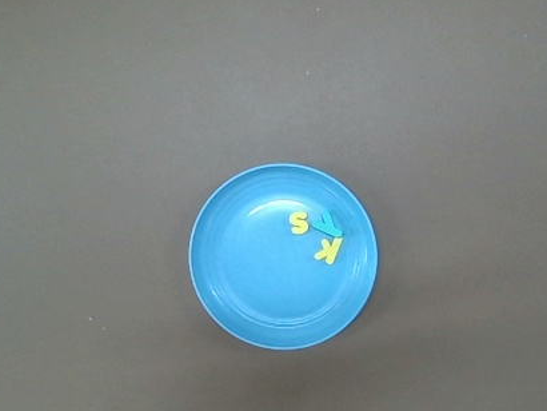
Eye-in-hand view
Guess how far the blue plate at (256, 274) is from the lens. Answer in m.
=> 0.560 m
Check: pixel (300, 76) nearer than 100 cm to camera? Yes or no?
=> yes
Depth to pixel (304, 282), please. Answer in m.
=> 0.555 m
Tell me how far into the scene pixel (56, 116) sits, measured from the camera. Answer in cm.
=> 57.9 cm
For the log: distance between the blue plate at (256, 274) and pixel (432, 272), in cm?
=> 19.3 cm
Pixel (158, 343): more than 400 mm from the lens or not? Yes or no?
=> yes
